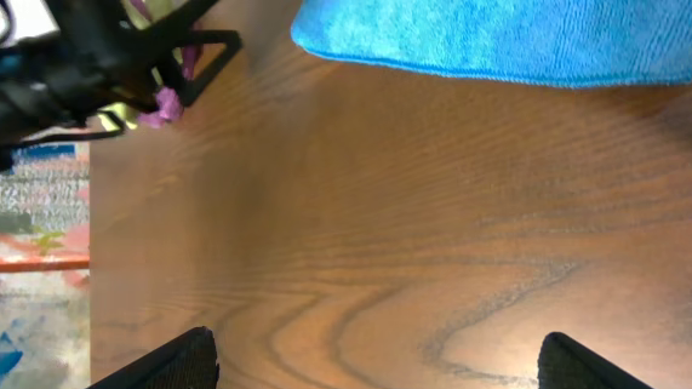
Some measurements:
<question>Is moving up or moving down in the wrist cam view what aims the gripper at the cloth at pixel [556, 43]? Answer in JSON.</question>
<answer>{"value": "up"}</answer>
<question>Tool tip moves 7 centimeters along its heading. Still short of the cloth at pixel [556, 43] afterwards? Answer in JSON.</question>
<answer>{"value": true}</answer>
<question>In the left-right direction, how far is the cloth at pixel [556, 43] from the fingers in cm? Answer in JSON. Count right as positive.</question>
<answer>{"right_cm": 8.9}</answer>
